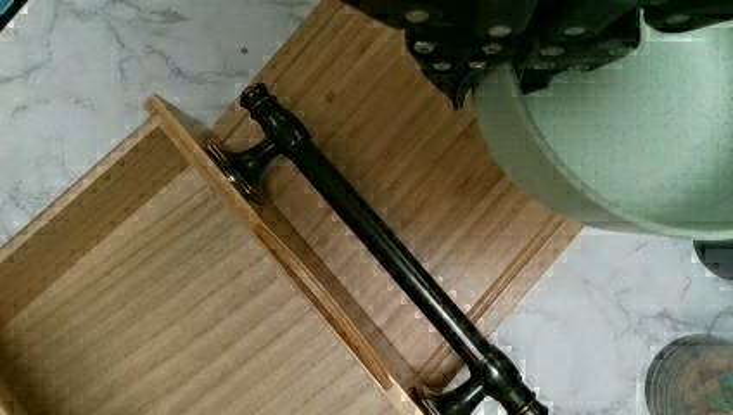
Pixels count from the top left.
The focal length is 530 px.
Camera distance of the surface at (287, 293)? No need to be exact. Spell it out.
Answer: forty-four centimetres
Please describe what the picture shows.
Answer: The picture shows a wooden drawer-like box with a long dark handle, resting partly over a wooden board on a marbled surface, with a pale green bowl and a black gripper near the upper right.
Could you estimate how far the cutting board at (415, 156) is from the camera? No need to be exact. Spell it out.
Answer: forty-five centimetres
Say how far the drawer at (147, 319) is from the cutting board at (415, 156). No need to be exact. Spell it out.
Answer: twenty-six centimetres
Quick one: depth of the surface at (59, 369)? No need to be exact. Spell it out.
Answer: forty-five centimetres
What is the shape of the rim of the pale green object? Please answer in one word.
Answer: Round
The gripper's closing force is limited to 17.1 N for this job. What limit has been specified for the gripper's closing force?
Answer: The gripper's closing force is limited to 17.1 N.
